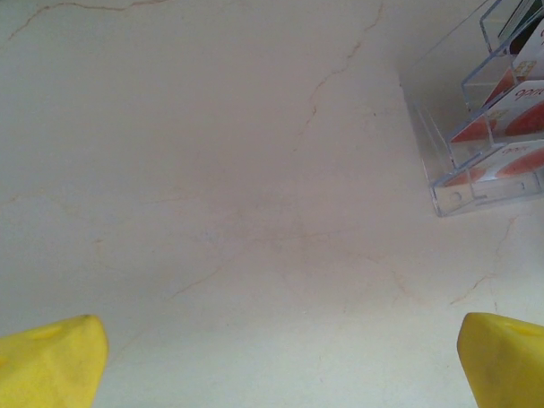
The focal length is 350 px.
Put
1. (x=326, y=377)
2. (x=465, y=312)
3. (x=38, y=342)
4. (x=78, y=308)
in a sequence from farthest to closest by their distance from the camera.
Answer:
(x=465, y=312) → (x=326, y=377) → (x=78, y=308) → (x=38, y=342)

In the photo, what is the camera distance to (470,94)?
0.199 metres

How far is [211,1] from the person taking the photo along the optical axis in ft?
0.712

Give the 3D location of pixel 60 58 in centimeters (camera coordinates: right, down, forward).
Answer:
(-11.1, -7.6, 18.4)

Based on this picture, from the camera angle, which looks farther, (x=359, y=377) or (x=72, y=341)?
(x=359, y=377)

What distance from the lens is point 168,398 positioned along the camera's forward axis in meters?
0.166

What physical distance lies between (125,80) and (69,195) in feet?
0.225

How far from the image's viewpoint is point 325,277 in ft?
0.659

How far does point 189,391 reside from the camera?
0.169 meters

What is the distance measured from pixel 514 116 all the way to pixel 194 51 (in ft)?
0.628

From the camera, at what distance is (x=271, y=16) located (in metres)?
0.227

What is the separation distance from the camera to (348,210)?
0.701 feet

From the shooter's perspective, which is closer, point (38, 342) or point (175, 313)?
point (38, 342)

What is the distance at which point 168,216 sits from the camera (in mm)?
183

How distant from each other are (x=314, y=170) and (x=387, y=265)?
0.073 meters

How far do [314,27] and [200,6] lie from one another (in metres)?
0.075

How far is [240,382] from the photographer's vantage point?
0.177 metres

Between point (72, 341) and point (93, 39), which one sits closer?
point (72, 341)

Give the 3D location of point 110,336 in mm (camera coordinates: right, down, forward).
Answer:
(-75, 62, 165)

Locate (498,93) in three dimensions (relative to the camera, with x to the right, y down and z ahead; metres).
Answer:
(0.122, -0.059, 0.185)

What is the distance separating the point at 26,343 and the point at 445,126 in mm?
263

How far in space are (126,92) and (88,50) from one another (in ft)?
0.100

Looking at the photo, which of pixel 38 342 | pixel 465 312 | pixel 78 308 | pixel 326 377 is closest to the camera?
pixel 38 342
